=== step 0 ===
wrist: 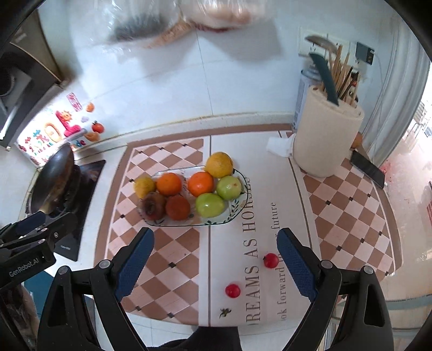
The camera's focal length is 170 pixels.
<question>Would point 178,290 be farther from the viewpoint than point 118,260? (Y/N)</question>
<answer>Y</answer>
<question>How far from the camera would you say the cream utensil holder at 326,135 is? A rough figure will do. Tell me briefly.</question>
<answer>About 293 mm.</answer>
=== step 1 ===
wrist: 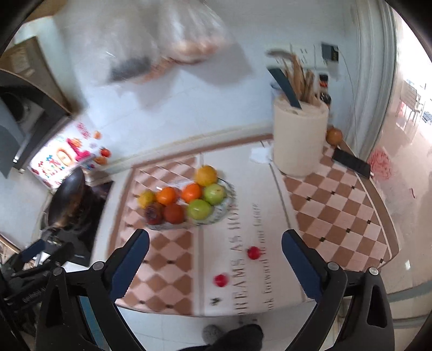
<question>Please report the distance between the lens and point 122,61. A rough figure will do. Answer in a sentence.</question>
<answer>It's 274 mm away.</answer>
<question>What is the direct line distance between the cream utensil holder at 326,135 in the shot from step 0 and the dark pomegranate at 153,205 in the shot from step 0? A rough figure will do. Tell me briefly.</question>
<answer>Roughly 407 mm in a straight line.</answer>
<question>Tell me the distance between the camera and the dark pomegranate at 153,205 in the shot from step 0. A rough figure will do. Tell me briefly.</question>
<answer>Looks like 344 mm.</answer>
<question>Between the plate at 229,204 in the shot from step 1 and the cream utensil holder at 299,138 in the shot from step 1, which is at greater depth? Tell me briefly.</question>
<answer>Looks like the plate.</answer>
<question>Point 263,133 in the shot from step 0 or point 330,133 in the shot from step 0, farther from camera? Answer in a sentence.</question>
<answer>I'd go with point 263,133 in the shot from step 0.</answer>
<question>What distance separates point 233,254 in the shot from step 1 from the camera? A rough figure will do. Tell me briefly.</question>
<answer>371 mm from the camera.</answer>
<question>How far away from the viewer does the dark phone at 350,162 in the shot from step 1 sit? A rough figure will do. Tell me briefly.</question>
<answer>Approximately 425 mm.</answer>
